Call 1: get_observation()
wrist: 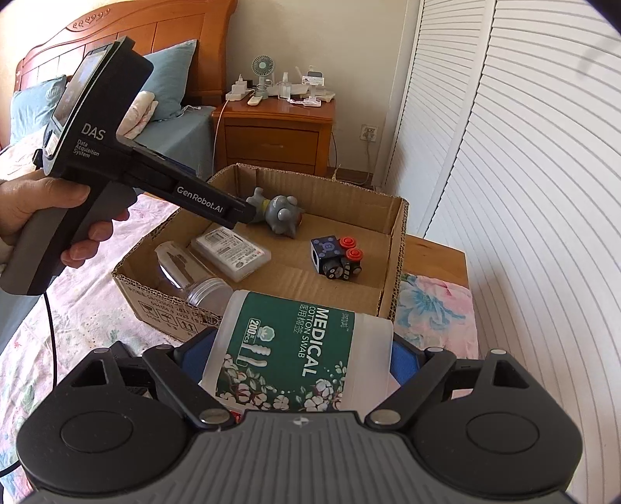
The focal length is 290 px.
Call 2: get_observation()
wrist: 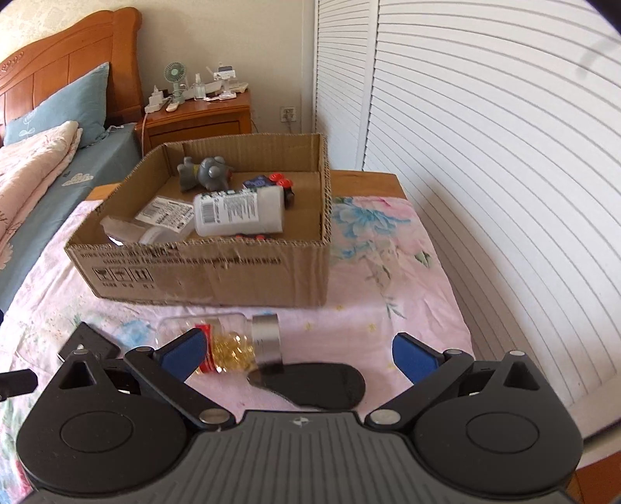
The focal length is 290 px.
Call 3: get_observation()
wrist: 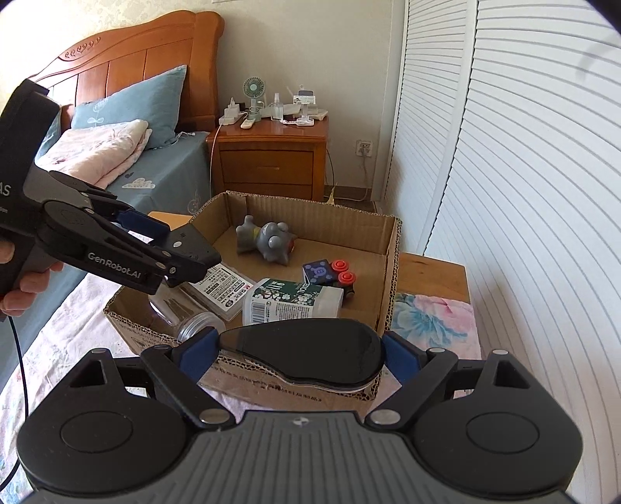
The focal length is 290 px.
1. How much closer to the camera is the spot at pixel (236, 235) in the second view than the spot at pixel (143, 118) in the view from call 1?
604 mm
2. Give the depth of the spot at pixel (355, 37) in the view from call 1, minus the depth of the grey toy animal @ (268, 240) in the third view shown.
649 mm
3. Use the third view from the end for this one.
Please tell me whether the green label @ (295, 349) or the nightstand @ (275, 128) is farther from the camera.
the nightstand
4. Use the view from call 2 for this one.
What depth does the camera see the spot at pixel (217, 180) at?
about 359 mm
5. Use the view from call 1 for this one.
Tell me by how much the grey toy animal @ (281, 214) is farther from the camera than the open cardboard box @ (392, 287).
about 103 mm
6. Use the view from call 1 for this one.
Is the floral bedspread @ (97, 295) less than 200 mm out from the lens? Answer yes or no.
no
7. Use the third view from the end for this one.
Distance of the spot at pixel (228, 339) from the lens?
about 115 mm
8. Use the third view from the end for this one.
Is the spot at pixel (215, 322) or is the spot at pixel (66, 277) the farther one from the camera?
the spot at pixel (66, 277)
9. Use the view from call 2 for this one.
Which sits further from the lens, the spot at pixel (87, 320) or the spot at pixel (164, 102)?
the spot at pixel (164, 102)
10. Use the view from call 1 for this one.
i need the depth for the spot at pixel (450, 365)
about 75 mm
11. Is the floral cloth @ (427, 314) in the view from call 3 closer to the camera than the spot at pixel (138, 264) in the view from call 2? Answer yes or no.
no
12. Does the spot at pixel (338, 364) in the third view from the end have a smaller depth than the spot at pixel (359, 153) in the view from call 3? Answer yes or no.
yes
